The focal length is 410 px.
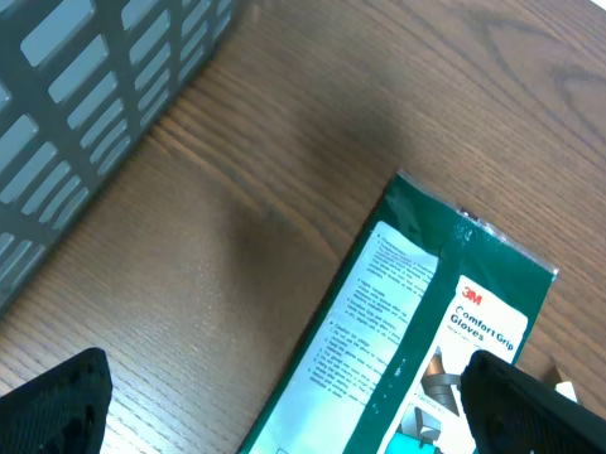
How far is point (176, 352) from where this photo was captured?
25.3 cm

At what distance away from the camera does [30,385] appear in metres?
0.070

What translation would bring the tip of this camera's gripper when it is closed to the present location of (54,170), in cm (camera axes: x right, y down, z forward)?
(-9.6, -5.7, 6.7)

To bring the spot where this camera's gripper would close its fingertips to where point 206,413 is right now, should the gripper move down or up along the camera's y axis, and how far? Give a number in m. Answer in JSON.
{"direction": "down", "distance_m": 0.081}

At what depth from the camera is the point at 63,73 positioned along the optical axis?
128 mm

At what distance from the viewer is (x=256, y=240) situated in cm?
28.0

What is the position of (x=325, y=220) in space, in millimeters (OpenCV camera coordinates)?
(15, -5, 294)

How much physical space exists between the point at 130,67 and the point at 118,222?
0.126 meters

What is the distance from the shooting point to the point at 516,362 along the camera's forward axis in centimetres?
29.1

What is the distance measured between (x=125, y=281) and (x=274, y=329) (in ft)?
0.331

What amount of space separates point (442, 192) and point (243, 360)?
19.2 centimetres

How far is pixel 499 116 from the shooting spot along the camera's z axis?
1.138ft

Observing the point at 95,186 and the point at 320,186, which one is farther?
the point at 320,186

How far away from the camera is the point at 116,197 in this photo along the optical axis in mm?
267

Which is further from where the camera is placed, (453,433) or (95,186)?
(453,433)

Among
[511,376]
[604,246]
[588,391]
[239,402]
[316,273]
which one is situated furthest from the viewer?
[604,246]

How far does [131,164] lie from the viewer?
0.274m

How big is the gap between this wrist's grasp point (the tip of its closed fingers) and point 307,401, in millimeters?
169

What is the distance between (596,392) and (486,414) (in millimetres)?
296

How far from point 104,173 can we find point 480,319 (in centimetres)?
25.9

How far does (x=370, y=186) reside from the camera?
30.8 centimetres

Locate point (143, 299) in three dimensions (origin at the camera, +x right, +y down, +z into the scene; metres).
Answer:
(-0.102, 0.046, 0.256)

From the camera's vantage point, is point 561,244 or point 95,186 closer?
point 95,186

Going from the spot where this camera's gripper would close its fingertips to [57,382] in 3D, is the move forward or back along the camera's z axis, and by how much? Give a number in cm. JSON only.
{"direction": "back", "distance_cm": 2.2}

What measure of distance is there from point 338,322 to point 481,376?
7.03 inches

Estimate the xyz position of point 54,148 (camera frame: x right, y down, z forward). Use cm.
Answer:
(-9.5, -3.0, 15.1)

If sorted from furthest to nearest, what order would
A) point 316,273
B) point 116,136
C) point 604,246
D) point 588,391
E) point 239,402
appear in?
point 604,246, point 588,391, point 316,273, point 239,402, point 116,136
